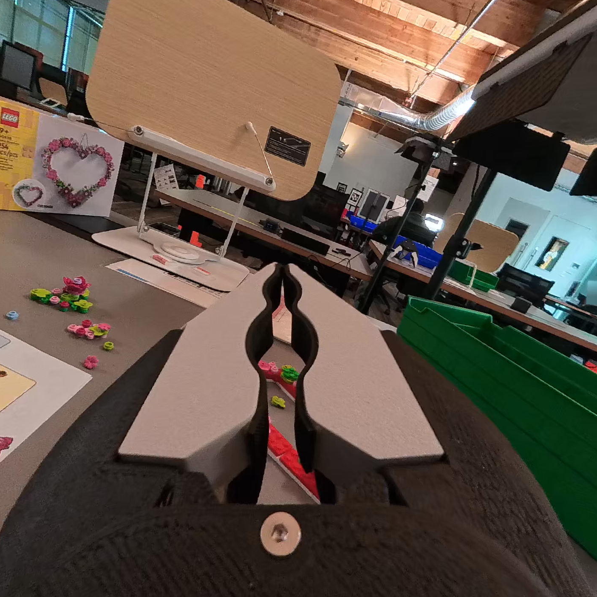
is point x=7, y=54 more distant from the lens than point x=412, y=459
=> yes
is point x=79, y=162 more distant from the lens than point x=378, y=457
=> yes
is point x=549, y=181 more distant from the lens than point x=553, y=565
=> yes
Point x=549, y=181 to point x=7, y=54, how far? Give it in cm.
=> approximately 416.3 centimetres
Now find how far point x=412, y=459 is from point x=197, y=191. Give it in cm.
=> approximately 236.2 centimetres
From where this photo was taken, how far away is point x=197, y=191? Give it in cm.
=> approximately 220.4 centimetres
